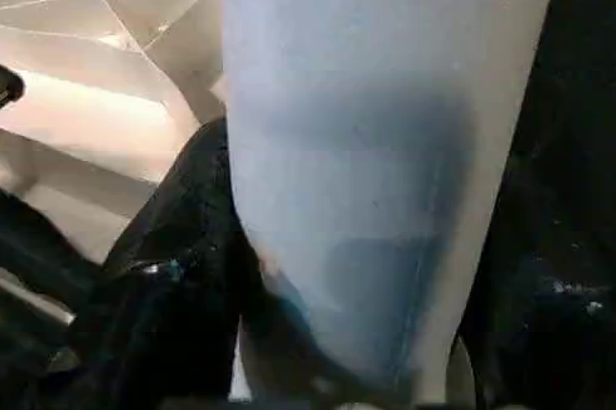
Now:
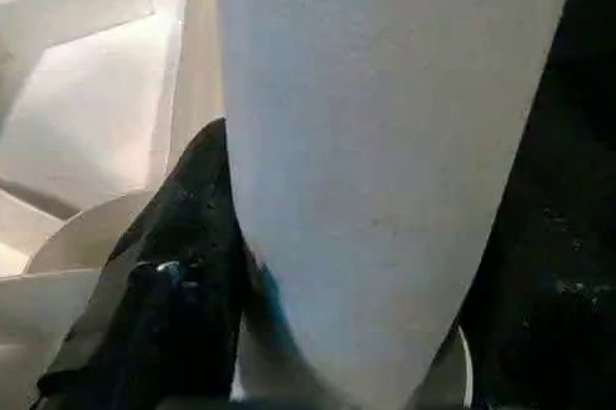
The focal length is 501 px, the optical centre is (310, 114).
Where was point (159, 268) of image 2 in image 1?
on the gripper
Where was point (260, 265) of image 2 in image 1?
on the gripper
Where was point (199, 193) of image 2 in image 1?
on the gripper
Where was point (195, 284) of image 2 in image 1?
on the gripper
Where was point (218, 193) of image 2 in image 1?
on the gripper
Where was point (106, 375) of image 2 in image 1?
on the gripper
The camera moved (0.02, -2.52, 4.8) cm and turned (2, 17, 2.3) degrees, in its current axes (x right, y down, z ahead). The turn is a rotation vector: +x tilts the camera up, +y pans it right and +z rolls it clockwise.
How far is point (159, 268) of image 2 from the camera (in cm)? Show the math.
Same point in image 1: it moves with the camera, so can't triangulate
Depth ~ 5.9 cm
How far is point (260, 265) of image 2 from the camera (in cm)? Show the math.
Same point in image 1: it moves with the camera, so can't triangulate
Depth ~ 7.1 cm
